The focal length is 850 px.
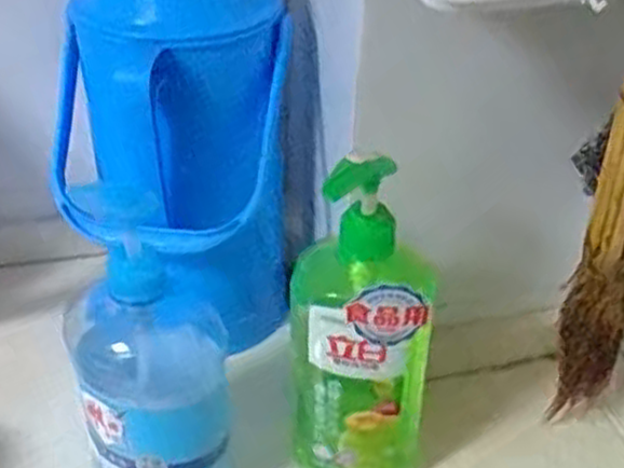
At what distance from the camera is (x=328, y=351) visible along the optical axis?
1.817ft

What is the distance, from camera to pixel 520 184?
704 mm

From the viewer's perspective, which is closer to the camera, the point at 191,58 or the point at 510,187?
the point at 191,58

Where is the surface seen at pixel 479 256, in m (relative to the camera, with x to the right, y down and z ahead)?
(0.145, 0.019, 0.727)

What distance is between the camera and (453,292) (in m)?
0.737

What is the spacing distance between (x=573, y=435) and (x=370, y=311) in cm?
23.9

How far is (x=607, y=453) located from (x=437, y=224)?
0.224 meters

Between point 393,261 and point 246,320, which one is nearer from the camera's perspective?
point 393,261

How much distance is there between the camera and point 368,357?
1.810 ft

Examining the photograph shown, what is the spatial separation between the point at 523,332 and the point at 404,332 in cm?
24.1

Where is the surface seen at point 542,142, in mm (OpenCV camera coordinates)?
(188, -74, 688)

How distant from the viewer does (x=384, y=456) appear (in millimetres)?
605

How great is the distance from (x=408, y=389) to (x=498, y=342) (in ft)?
0.641

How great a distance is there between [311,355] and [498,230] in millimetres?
241

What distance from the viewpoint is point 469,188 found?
699mm

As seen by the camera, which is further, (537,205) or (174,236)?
(537,205)

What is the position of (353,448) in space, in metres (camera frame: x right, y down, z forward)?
(0.029, 0.151, 0.599)

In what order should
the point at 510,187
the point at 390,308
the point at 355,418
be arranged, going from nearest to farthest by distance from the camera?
the point at 390,308 < the point at 355,418 < the point at 510,187

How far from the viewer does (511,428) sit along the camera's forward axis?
67.8cm

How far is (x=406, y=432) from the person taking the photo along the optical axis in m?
0.596

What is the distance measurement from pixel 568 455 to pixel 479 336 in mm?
132

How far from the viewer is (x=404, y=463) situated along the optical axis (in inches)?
24.53

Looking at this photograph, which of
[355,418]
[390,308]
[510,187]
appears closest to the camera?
[390,308]
